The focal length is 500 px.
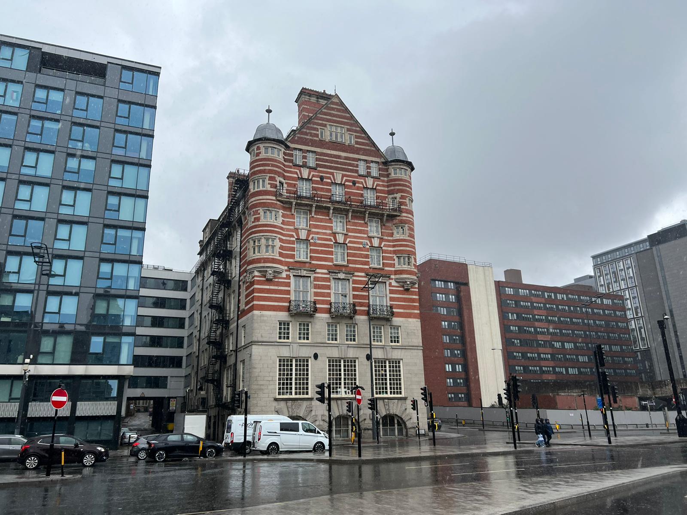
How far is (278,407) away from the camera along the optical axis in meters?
39.8

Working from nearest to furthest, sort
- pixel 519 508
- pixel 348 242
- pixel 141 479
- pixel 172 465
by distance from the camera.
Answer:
pixel 519 508 < pixel 141 479 < pixel 172 465 < pixel 348 242

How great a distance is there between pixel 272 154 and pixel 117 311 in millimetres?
18567

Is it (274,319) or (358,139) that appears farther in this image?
(358,139)

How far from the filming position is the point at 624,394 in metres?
76.1

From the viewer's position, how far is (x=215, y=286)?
5378 cm

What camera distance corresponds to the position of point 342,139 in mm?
49094

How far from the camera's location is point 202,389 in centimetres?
5709

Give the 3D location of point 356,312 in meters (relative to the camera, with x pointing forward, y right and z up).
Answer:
(44.22, 1.11, -4.81)

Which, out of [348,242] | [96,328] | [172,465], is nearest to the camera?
[172,465]

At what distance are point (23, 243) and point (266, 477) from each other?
31181 millimetres

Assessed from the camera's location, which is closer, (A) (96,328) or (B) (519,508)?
(B) (519,508)

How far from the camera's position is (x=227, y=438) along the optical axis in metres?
30.8

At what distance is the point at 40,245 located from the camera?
38.9m

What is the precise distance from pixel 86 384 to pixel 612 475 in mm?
35560

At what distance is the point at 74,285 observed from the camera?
3919 cm

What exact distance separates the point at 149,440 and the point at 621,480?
23048mm

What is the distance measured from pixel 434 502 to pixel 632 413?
200 ft

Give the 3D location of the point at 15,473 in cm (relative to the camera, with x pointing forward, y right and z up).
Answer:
(2142, -1397, -919)

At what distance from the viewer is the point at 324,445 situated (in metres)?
31.5

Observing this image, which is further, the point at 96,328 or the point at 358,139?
the point at 358,139

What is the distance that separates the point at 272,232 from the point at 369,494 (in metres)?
31.4

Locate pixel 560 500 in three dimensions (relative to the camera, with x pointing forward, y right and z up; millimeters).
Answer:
(11969, 5167, -5780)
